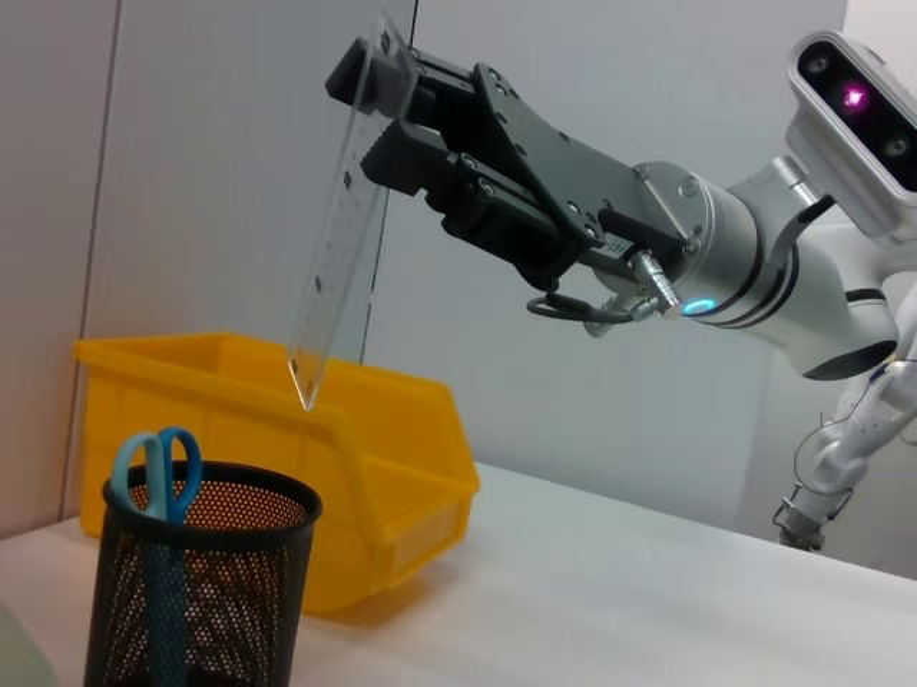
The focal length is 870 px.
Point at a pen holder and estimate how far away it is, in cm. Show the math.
Location: (201, 603)
Endpoints: (98, 569), (301, 589)
Span in the image = √((301 − 98)² + (589 − 569)²) = 204 px
Actual span ≈ 7.4 cm
Depth = focal length × actual span ÷ span in the image = 870 × 7.4 ÷ 204 = 31.6 cm
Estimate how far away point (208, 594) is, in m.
0.31
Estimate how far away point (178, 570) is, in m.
0.31
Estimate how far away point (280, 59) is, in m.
0.68
